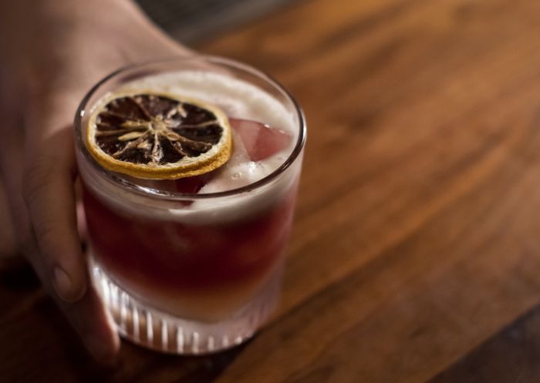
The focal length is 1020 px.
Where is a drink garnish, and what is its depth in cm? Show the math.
Pixel: (159, 136)
Endpoints: (88, 129), (230, 140)
Size in pixels = √((230 - 88)² + (140 - 129)²) = 142 px
Physical size ≈ 5.3 cm
Depth = focal length × physical size / size in pixels = 1020 × 5.3 / 142 = 38.1 cm
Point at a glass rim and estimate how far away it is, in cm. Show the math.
Pixel: (191, 196)
Endpoints: (75, 138), (305, 126)
Size in pixels = √((305 - 75)² + (138 - 126)²) = 230 px
Physical size ≈ 8.3 cm
Depth = focal length × physical size / size in pixels = 1020 × 8.3 / 230 = 36.8 cm
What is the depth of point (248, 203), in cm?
37.0
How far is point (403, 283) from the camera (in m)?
0.44
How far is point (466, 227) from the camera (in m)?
0.47
